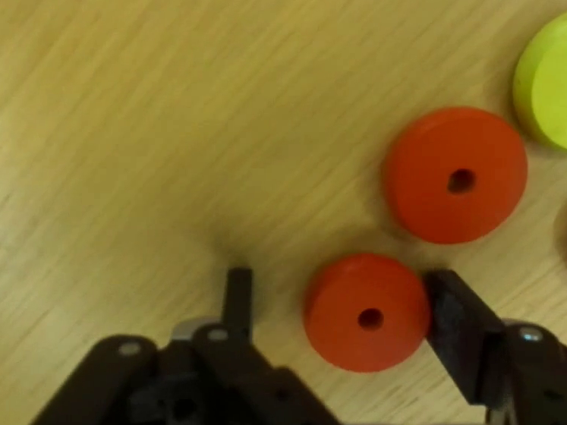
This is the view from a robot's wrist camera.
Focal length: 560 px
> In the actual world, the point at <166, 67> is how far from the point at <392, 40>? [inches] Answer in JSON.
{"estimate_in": 2.3}
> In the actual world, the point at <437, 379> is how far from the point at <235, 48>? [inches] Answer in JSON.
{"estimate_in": 4.8}
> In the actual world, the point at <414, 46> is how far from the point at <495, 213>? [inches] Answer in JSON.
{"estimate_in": 1.9}
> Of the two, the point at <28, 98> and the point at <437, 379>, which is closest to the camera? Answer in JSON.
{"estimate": "point at <28, 98>"}
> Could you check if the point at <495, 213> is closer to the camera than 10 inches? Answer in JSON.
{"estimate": true}
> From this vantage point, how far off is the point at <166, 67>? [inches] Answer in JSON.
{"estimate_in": 5.5}
